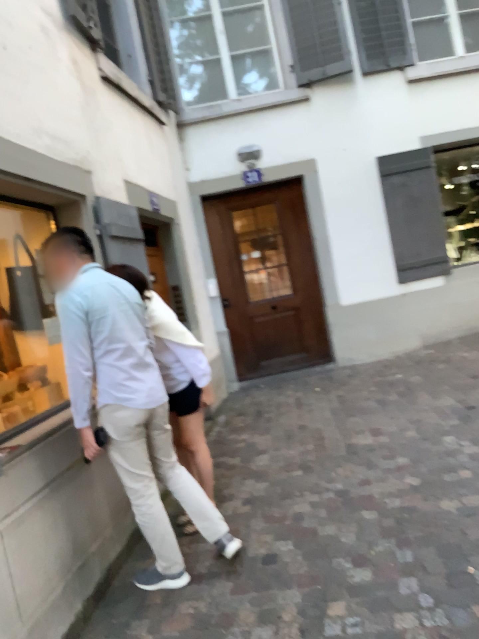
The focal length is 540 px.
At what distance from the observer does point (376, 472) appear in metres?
3.21

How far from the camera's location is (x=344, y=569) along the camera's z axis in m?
2.35

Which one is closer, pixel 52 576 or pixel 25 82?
pixel 52 576

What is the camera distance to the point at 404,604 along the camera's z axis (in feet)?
6.78

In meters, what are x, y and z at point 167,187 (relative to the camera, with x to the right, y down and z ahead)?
(-0.62, -1.09, 4.69)

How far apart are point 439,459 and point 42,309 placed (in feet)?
8.54

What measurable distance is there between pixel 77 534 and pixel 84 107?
8.20 ft

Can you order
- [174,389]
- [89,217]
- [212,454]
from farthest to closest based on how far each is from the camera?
[212,454] > [89,217] > [174,389]

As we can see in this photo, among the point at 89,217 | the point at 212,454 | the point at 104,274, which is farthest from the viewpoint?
the point at 212,454

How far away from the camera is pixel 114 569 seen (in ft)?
8.87

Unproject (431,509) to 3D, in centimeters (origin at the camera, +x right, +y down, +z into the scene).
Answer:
(96, 98, 267)

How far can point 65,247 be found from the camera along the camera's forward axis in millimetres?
2488

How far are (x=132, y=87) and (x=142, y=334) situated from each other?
2595mm

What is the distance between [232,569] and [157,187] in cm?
298

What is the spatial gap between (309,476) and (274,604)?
3.91 ft

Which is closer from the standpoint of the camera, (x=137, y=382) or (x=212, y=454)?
(x=137, y=382)

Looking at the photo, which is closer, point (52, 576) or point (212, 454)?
point (52, 576)

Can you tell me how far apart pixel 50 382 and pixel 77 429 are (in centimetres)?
102

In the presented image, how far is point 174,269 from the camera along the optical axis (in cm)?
482

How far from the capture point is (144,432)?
95.4 inches

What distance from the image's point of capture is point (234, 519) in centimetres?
302

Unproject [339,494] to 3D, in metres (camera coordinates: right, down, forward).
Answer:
(0.57, 1.03, 3.04)

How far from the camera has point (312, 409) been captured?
15.6ft
